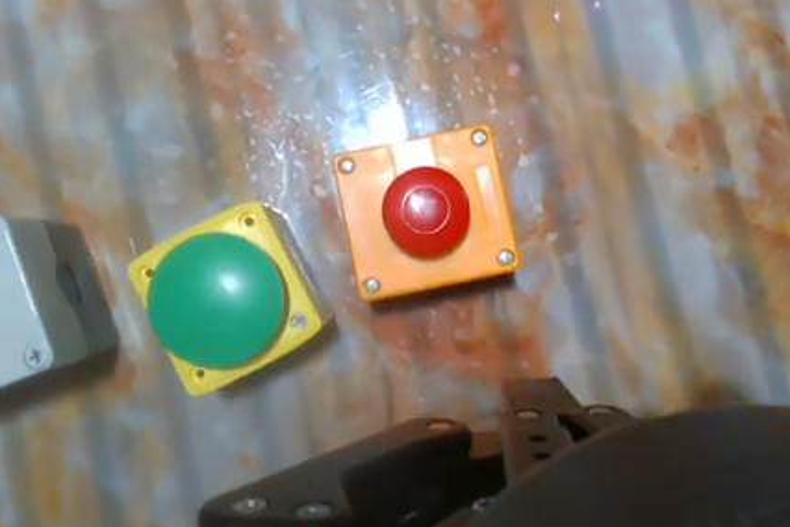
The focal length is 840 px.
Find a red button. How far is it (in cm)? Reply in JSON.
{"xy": [425, 203], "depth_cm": 37.7}
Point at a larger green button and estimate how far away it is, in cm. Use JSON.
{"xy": [216, 294], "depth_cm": 36.9}
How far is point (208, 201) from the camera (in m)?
0.464
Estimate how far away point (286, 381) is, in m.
0.456
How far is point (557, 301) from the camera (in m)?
0.456
